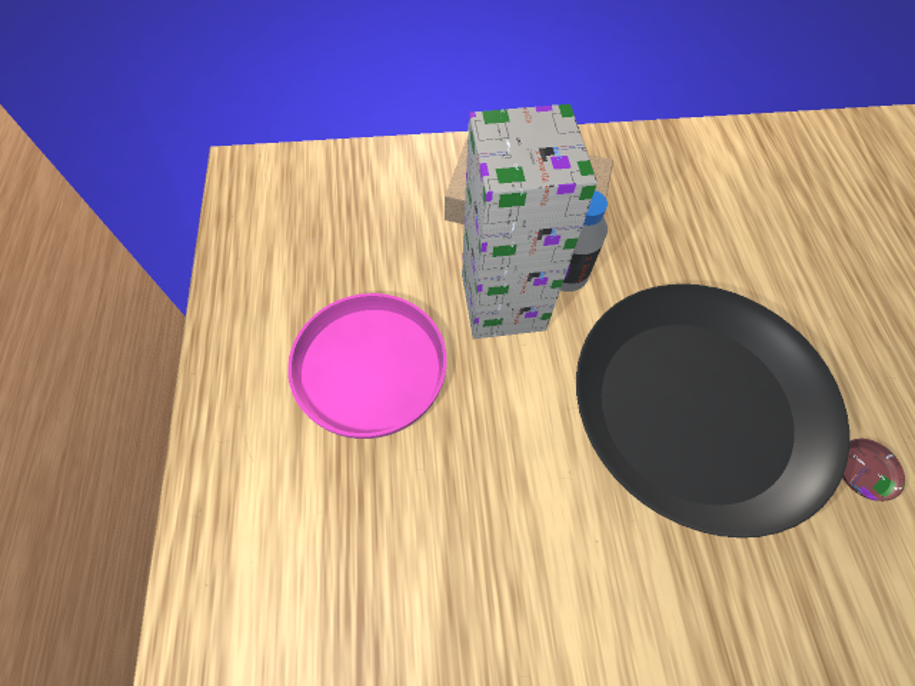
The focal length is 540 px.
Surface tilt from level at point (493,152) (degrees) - 0°
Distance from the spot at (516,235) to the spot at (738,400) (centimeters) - 27.6 cm
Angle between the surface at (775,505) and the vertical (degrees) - 53°
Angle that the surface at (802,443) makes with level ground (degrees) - 33°
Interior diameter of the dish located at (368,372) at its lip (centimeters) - 13.7 cm
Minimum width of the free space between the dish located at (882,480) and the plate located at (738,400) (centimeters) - 1.5 cm
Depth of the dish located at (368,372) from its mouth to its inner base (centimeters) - 1.9 cm
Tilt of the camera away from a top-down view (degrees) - 27°
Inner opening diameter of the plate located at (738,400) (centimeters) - 23.0 cm
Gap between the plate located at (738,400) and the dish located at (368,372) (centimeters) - 11.5 cm
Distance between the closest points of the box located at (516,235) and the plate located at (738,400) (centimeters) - 3.8 cm
